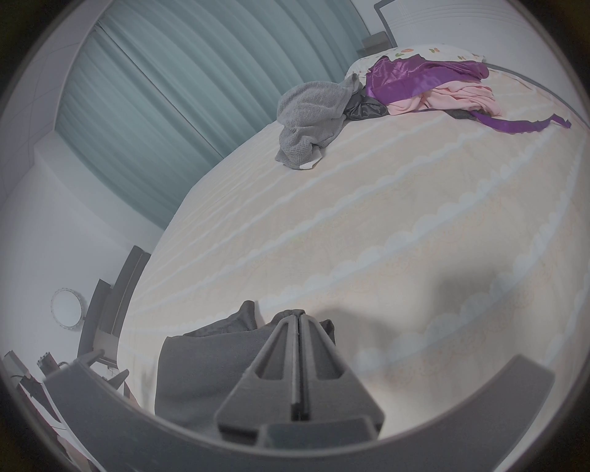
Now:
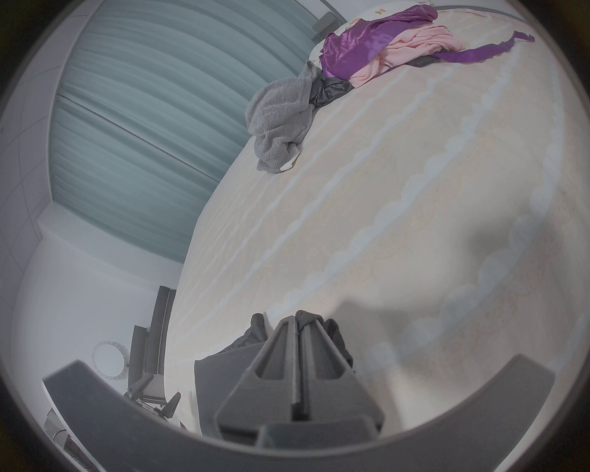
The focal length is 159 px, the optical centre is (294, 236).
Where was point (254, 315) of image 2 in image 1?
[246, 302]
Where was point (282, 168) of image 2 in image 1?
[302, 166]
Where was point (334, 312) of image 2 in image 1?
[331, 313]
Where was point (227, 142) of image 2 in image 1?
[242, 122]
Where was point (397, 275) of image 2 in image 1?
[396, 293]
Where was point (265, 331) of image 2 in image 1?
[254, 318]
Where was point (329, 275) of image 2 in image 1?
[334, 280]
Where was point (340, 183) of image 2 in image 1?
[359, 200]
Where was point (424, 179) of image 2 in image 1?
[435, 220]
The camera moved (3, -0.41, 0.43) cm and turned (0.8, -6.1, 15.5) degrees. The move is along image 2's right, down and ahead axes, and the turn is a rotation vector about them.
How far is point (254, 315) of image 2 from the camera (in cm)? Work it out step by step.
In image 1: (246, 302)
Lens distortion: too large to triangulate
Estimated depth ~ 16.3 cm
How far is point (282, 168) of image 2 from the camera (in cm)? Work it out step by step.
In image 1: (302, 166)
Lens distortion: small
Without the rotation = (302, 166) rotated by (-0.8, 6.1, -15.5) degrees = (300, 166)
Disparity in x = 300 - 282 = 18 px
Pixels from centre = 300 - 294 = 6 px
Depth = (focal length * move right - pixels from centre * move ahead) / disparity = (159 * 3 - 6 * 0.43) / 18 = (477 - 2.58) / 18 = 474.42 / 18 = 26.4 cm
